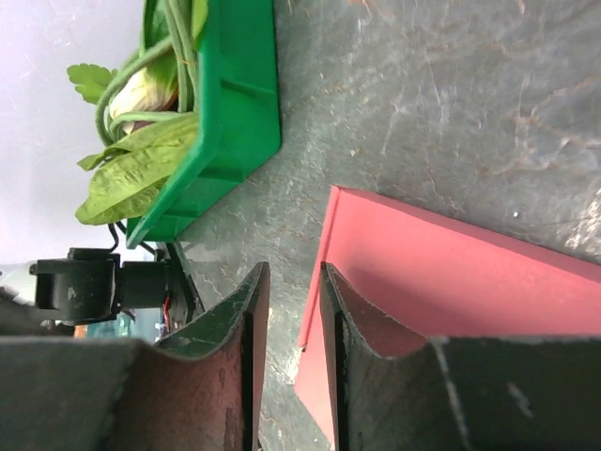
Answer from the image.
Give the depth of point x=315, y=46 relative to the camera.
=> The depth of point x=315, y=46 is 0.233 meters.
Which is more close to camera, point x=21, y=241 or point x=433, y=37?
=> In the comparison between point x=21, y=241 and point x=433, y=37, the closer to the camera is point x=433, y=37.
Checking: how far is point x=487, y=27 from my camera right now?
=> Measured from the camera, point x=487, y=27 is 0.133 meters away.
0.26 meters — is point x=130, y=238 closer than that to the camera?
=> no
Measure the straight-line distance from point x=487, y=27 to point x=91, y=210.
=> A string stretched from point x=487, y=27 to point x=91, y=210 would measure 0.388 meters.
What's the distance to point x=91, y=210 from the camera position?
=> The distance between the camera and point x=91, y=210 comes out to 0.386 meters.
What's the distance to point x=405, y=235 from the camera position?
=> From where the picture was taken, point x=405, y=235 is about 0.125 meters away.
